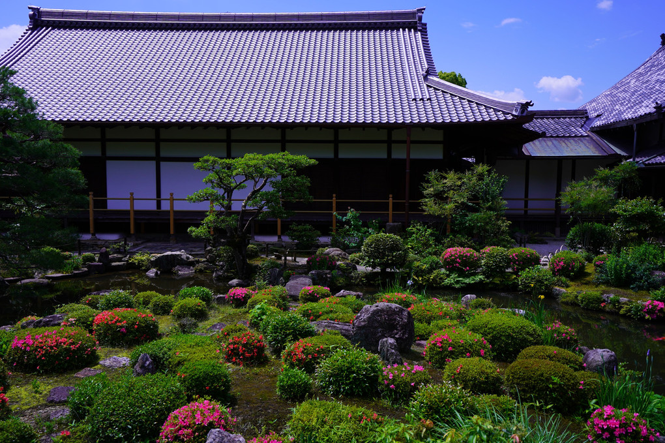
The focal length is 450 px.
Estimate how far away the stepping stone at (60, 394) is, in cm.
545.7
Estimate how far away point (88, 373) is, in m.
6.107
